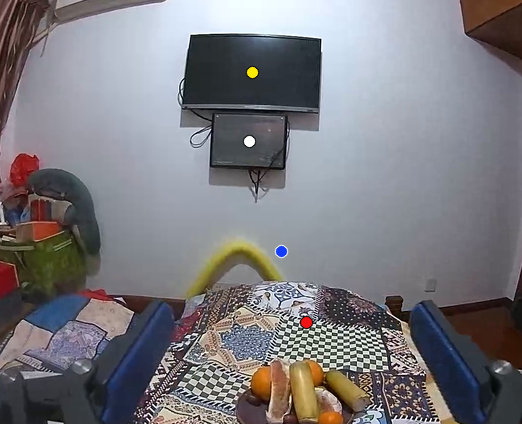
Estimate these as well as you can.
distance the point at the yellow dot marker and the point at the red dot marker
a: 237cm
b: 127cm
b
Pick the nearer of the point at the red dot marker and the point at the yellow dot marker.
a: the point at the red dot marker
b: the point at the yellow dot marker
a
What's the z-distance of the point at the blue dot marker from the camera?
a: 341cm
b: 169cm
b
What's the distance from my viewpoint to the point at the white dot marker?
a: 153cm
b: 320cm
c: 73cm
a
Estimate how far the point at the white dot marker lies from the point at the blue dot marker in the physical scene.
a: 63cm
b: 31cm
a
